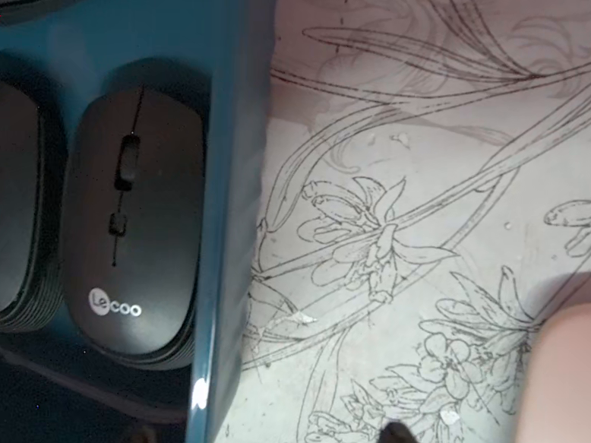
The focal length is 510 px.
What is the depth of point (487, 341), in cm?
16.9
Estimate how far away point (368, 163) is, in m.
0.170
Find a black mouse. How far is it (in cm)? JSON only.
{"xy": [137, 156], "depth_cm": 17.1}
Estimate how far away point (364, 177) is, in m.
0.172
